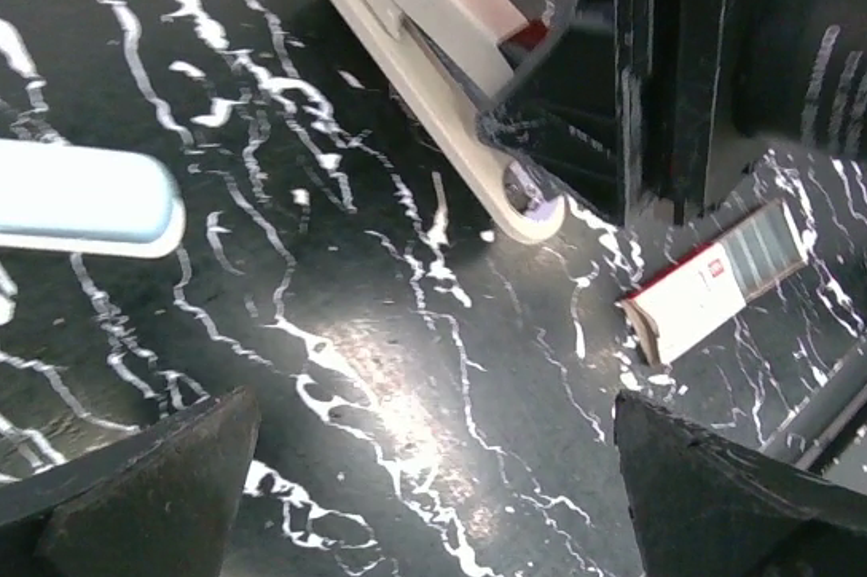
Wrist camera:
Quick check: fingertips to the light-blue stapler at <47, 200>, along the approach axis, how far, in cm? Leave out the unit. 7.3
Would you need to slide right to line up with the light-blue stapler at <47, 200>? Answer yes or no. No.
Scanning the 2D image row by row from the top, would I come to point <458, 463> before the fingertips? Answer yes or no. No.
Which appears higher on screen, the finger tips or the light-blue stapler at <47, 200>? The light-blue stapler at <47, 200>.
